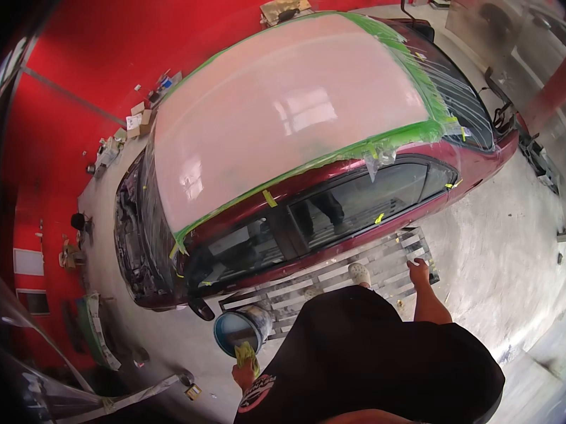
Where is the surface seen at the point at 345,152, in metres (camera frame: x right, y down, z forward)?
(0.225, -0.218, 0.751)

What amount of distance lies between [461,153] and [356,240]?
0.846 metres

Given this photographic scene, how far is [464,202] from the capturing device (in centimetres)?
179.3

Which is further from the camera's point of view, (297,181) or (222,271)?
(222,271)

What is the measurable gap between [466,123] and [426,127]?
0.381 meters

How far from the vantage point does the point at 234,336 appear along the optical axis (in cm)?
123.4

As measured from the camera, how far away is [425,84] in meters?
0.720

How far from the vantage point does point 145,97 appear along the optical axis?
3199mm

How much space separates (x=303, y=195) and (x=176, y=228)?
34.18 inches

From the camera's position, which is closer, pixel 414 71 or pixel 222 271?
pixel 414 71

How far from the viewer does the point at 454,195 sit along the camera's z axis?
1.016m

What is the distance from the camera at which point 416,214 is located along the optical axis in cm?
114.0

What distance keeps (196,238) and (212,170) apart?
36.0cm

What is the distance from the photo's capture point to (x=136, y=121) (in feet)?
11.271

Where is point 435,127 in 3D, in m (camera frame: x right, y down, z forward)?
(0.620, -0.357, 0.689)

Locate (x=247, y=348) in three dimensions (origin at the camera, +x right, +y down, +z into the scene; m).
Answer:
(-0.133, 0.469, 0.641)

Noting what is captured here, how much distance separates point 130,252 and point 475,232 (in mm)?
3921

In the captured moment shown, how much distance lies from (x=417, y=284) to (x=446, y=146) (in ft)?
2.070

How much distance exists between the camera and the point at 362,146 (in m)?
0.735

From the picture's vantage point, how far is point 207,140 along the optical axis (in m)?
1.058
